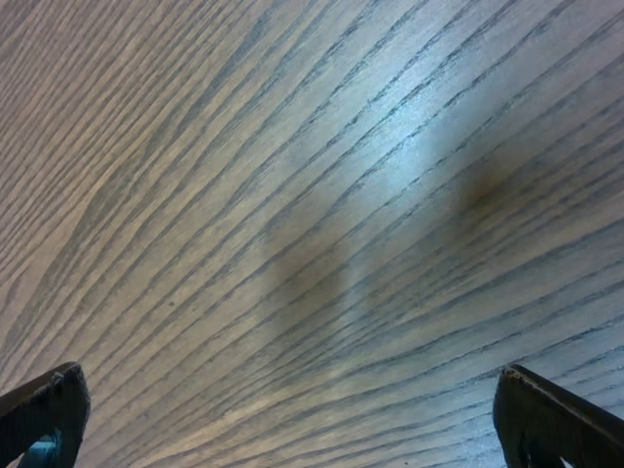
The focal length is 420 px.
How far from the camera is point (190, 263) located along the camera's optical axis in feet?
0.594

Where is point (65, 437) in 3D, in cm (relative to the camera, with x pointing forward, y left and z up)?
(8.4, 5.1, -4.2)

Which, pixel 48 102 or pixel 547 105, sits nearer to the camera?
pixel 547 105

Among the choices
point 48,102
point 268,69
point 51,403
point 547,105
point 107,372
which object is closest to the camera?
point 51,403

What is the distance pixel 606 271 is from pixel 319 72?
111mm

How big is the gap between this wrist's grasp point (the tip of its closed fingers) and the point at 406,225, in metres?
0.076

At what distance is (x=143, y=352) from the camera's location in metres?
0.200

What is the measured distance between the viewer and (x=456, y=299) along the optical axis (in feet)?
0.485

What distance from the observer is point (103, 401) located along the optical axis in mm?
216

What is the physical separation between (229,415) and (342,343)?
6.9 cm

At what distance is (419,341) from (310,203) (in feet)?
0.210

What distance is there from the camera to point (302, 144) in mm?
154

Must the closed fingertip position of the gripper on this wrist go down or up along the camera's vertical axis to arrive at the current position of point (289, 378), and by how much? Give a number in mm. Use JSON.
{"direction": "down", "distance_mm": 26}

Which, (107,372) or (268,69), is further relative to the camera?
(107,372)

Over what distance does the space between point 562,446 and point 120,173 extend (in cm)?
18.0

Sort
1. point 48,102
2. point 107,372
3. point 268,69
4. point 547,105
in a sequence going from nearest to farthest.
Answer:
point 547,105 < point 268,69 < point 48,102 < point 107,372

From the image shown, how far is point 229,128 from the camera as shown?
162mm

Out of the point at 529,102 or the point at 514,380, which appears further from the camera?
the point at 529,102

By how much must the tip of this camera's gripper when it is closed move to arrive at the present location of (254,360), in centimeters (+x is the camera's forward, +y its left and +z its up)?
(8.6, 2.0, -2.0)

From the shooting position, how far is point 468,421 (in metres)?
0.155

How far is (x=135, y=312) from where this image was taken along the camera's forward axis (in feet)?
0.645

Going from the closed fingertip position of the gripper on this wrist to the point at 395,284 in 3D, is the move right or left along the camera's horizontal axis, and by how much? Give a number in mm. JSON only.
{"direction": "right", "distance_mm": 35}

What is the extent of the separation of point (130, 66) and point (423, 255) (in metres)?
0.140

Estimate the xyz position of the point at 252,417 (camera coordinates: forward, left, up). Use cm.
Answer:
(18.6, 2.6, -8.2)

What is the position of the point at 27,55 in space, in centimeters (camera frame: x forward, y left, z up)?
(18.8, 13.3, 8.4)

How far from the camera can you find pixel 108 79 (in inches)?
6.93

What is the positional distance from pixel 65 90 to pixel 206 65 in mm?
75
